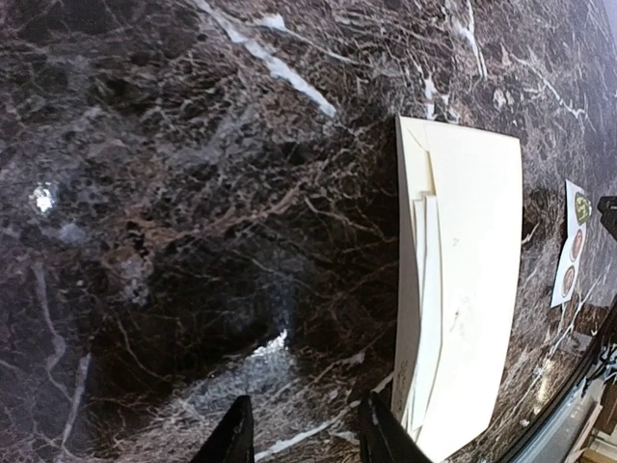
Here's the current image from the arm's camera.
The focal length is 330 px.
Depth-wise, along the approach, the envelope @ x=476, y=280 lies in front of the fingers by 0.078 m.
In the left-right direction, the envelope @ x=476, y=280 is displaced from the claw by 0.095 m right.
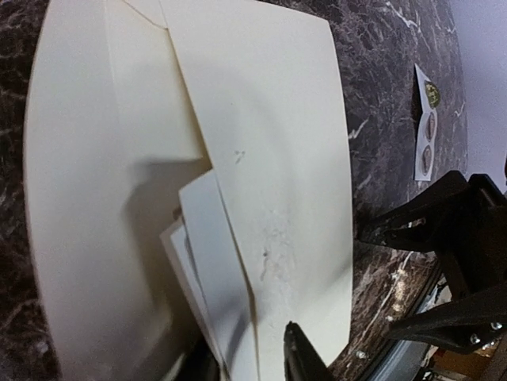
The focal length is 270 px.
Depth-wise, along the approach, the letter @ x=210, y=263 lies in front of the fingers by 0.007 m.
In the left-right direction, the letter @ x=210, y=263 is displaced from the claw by 0.014 m left.
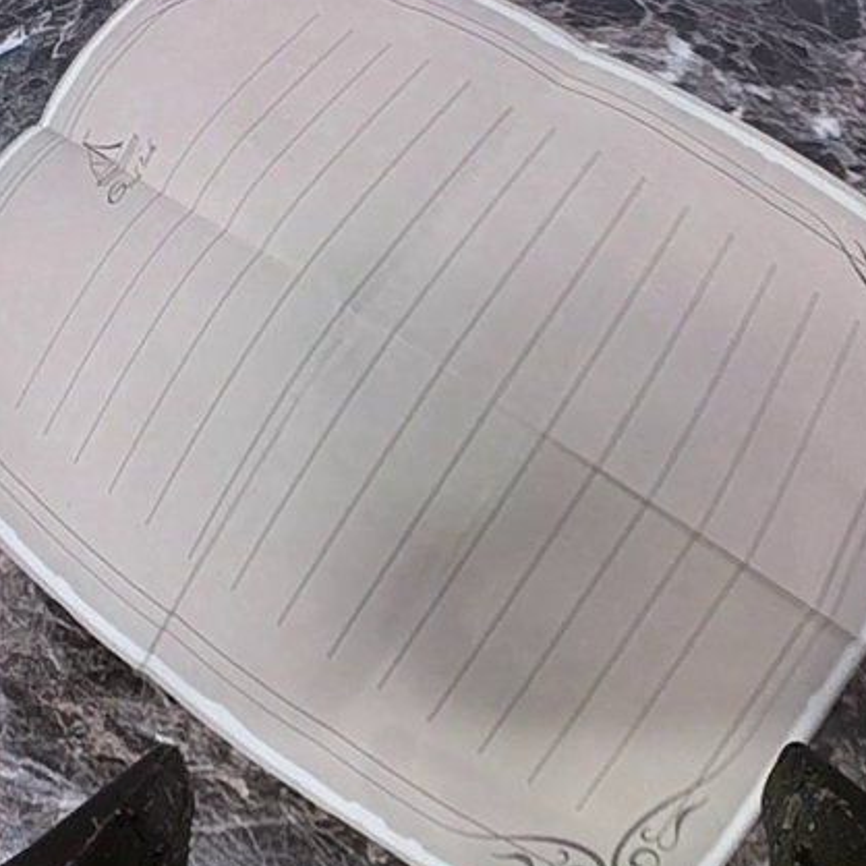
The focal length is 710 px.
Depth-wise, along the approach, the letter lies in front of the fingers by 0.074 m.
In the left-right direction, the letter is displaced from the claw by 0.005 m left.
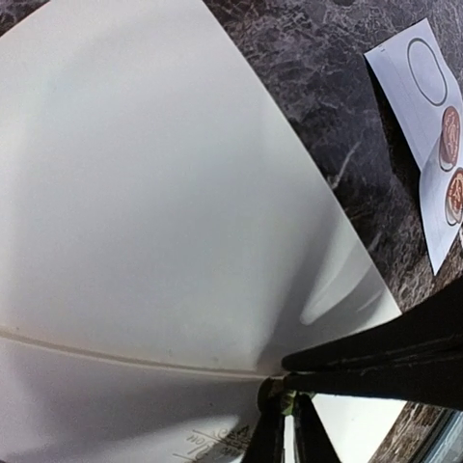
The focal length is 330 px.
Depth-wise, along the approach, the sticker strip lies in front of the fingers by 0.074 m.
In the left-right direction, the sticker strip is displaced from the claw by 0.064 m right.
